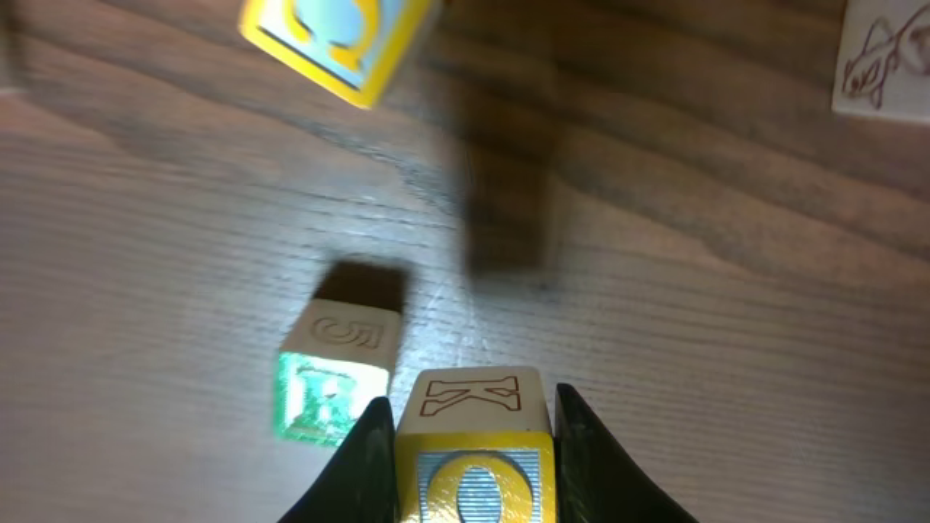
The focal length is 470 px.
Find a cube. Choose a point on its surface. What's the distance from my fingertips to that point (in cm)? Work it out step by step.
Where the fingertips would meet: at (459, 432), depth ≈ 9.5 cm
Cube: at (472, 448), depth ≈ 7.9 cm
Forward = object depth − fingertip depth = 7.9 − 9.5 = -1.6 cm
Right of the fingertips ≈ 0.2 cm
Down from the fingertips ≈ -0.3 cm
Straight-line distance = √(forward² + right² + down²) = √((-1.6)² + 0.2² + (-0.3)²) = 1.6 cm
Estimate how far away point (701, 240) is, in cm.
13.9
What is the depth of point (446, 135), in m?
0.13
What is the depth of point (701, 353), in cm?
15.4
